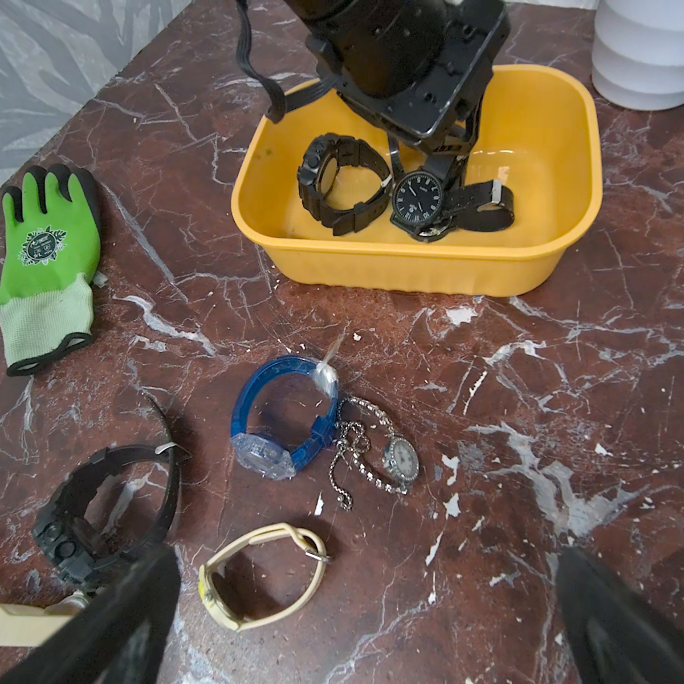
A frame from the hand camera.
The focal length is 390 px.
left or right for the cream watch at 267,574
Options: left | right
left
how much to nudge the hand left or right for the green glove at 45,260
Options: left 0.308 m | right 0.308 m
left 0.308 m
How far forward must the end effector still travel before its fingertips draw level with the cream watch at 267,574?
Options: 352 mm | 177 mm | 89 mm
89 mm
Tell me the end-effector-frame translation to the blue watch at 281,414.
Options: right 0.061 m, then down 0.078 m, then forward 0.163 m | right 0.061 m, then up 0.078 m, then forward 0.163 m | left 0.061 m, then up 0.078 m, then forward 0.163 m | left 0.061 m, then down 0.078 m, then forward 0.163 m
left 0.061 m, then down 0.078 m, then forward 0.163 m
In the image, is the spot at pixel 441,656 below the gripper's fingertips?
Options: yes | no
yes
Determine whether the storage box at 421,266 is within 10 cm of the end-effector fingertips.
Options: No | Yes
No
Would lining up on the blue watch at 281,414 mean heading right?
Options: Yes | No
No
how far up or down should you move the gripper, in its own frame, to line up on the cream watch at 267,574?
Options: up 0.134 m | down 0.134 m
down 0.134 m
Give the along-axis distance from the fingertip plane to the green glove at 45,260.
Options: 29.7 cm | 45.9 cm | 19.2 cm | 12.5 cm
29.7 cm
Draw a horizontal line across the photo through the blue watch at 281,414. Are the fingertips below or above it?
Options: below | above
below
